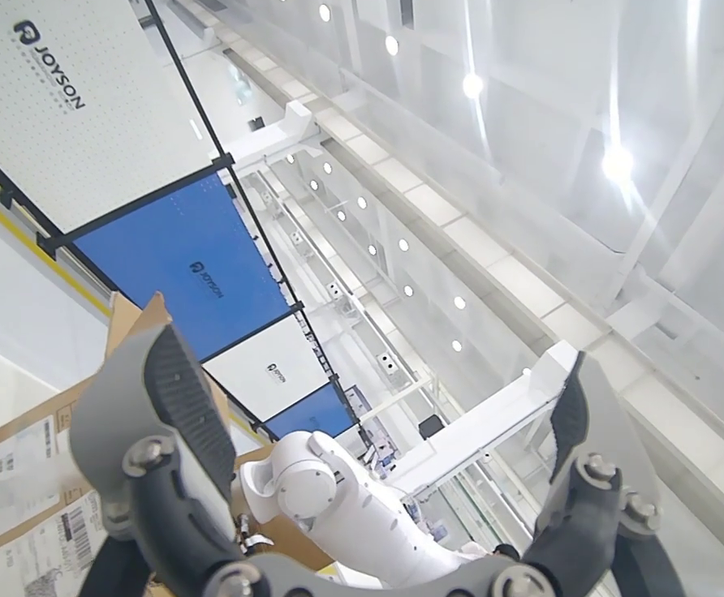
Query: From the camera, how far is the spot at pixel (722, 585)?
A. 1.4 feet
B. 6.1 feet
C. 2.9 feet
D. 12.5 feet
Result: D.
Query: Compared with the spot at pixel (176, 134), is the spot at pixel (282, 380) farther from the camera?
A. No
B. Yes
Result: B.
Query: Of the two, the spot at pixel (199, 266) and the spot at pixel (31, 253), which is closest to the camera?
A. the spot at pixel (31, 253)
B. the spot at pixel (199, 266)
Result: A.
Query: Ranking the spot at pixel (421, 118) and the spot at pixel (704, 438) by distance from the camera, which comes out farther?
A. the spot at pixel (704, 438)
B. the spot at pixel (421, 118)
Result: B.
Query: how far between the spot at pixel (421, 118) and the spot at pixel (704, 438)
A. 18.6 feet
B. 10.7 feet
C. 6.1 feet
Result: A.
